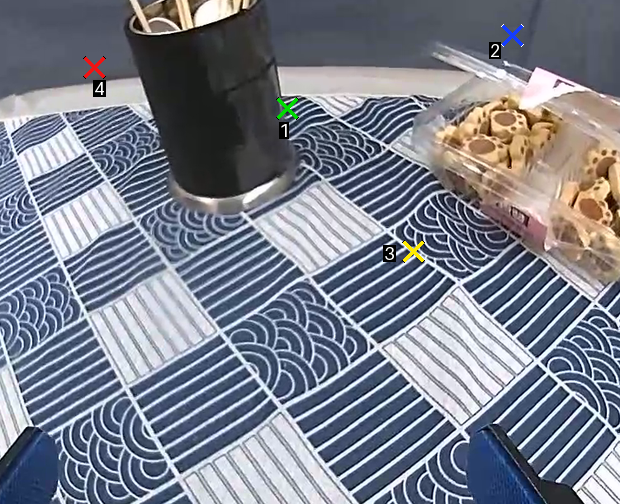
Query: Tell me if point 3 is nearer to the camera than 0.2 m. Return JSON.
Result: {"estimate": false}
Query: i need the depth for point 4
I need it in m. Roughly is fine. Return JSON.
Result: {"estimate_m": 0.60}
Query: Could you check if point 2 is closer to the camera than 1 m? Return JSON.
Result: {"estimate": true}
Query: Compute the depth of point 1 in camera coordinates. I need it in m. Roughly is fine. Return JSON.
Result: {"estimate_m": 0.52}
